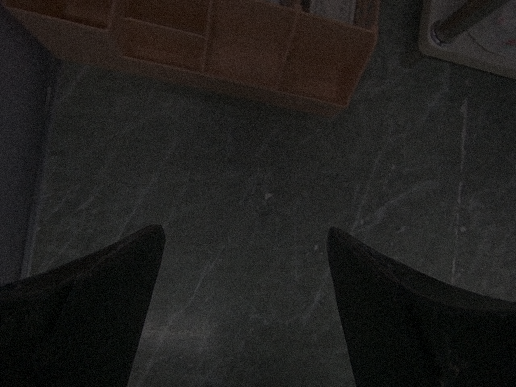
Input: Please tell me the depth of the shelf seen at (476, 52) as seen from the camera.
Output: 355 millimetres
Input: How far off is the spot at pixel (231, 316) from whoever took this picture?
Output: 363 millimetres
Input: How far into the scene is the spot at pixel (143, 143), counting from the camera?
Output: 355 millimetres
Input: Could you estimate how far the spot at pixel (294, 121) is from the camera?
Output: 385 millimetres
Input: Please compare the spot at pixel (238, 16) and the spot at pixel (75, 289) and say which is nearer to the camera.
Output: the spot at pixel (75, 289)
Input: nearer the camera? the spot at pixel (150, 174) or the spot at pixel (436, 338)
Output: the spot at pixel (436, 338)
